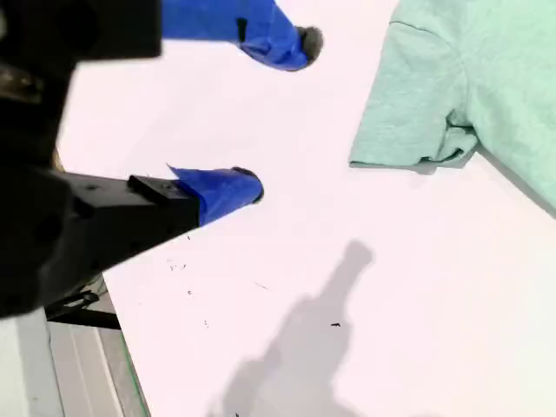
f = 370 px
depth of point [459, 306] about 157 millimetres
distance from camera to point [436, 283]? about 164 millimetres
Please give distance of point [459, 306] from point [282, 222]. about 107 millimetres
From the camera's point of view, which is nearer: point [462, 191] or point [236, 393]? point [462, 191]
